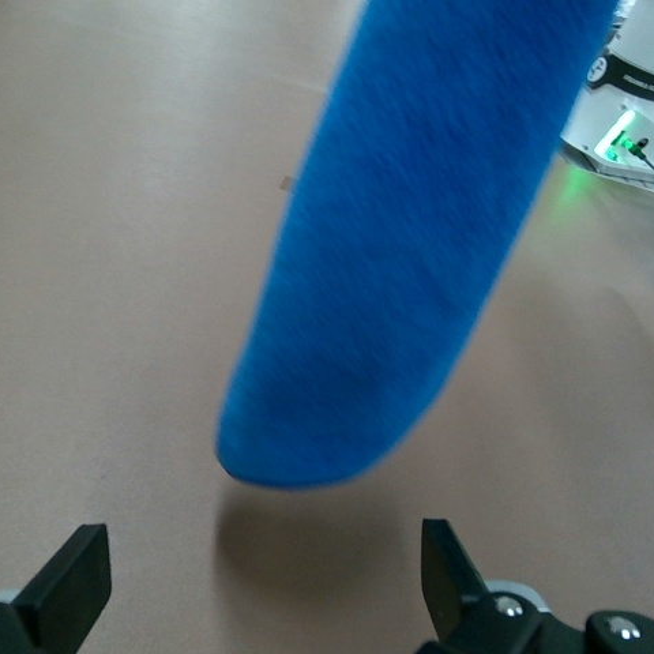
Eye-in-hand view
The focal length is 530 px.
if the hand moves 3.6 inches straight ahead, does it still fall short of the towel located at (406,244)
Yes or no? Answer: No.
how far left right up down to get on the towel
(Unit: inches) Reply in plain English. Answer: Adjust 1.9 inches to the right and 3.6 inches up.
